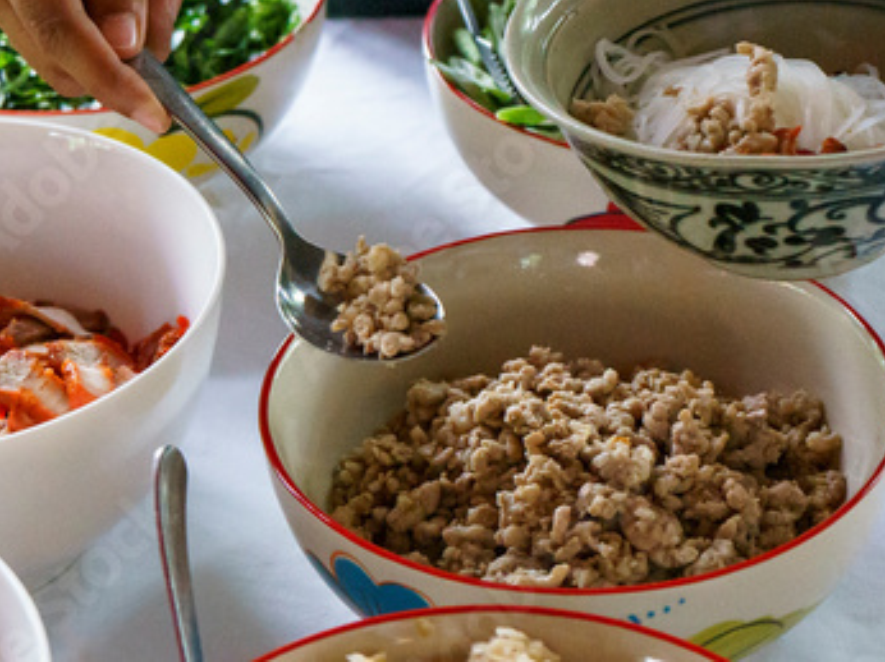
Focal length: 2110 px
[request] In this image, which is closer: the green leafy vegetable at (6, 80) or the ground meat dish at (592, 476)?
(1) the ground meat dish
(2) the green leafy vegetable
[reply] 1
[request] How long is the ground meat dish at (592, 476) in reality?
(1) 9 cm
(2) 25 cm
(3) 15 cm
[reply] 3
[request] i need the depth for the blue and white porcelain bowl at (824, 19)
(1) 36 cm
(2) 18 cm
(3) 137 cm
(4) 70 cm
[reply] 4
